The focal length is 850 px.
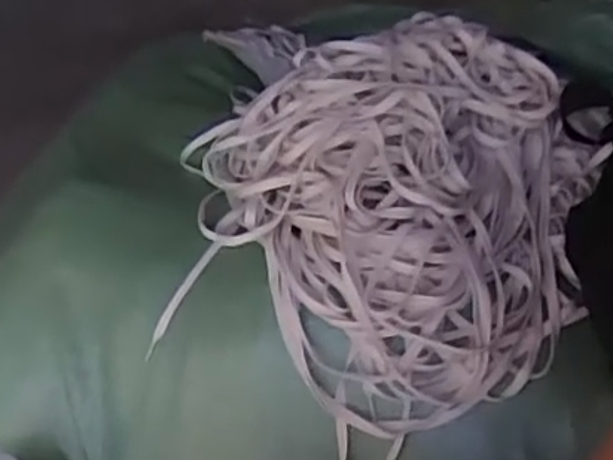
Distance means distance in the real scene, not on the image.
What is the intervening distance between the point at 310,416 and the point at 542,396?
0.575 feet

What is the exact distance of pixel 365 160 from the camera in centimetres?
65.1

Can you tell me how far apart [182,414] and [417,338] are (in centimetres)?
21.0

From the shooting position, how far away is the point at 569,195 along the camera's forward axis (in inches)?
28.58

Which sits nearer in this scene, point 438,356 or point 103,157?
point 438,356

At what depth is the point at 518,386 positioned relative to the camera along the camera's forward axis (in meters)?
0.62

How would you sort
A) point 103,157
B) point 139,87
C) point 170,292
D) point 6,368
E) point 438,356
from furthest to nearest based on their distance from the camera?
point 139,87 > point 103,157 > point 6,368 > point 170,292 > point 438,356

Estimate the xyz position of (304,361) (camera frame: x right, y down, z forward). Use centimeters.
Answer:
(-0.2, 10.0, 64.6)

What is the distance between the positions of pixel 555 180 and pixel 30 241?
0.47 metres

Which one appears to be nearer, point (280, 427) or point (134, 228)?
point (280, 427)

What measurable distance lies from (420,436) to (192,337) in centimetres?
19.8

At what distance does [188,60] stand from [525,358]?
66.7 centimetres

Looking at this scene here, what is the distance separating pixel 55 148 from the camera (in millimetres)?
921

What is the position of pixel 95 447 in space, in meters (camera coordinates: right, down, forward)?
(-0.180, 0.185, 0.717)

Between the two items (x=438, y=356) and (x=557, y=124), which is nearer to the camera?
(x=438, y=356)

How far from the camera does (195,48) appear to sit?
1174mm

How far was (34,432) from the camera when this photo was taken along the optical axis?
74.8 cm

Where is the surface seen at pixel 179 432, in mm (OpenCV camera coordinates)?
(-105, 167, 693)

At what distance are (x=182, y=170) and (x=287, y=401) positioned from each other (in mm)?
294

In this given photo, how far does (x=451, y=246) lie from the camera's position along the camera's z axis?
2.101 feet

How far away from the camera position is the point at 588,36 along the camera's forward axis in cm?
98.9

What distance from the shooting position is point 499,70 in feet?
2.50

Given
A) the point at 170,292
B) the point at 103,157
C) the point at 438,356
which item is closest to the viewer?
the point at 438,356
